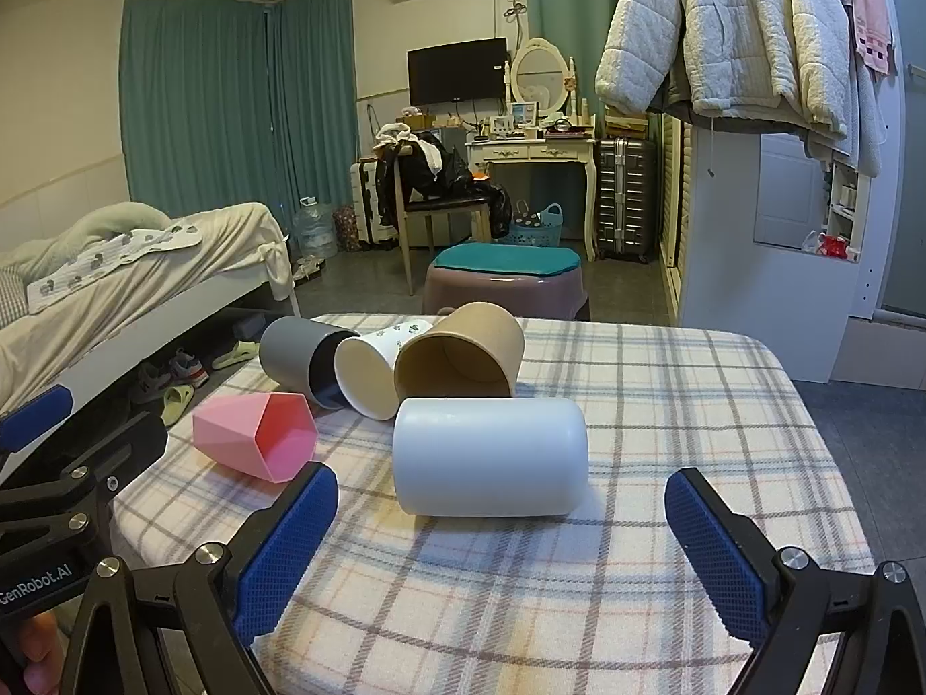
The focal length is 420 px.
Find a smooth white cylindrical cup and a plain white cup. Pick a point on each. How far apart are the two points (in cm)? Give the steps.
Smooth white cylindrical cup: at (463, 458), depth ≈ 20.5 cm
Plain white cup: at (366, 361), depth ≈ 31.2 cm
Gap across the image ≈ 9.8 cm
Depth gap = 31.2 − 20.5 = 10.7 cm
Distance = √(gap across the image² + depth gap²) = √(9.8² + 10.7²) = 14.5 cm
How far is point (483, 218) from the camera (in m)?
1.774
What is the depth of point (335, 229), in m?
2.835
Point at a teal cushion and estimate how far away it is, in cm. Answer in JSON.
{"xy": [471, 255], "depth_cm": 88.7}
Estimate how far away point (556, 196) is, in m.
2.449
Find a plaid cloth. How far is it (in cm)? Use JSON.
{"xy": [534, 644], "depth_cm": 16.3}
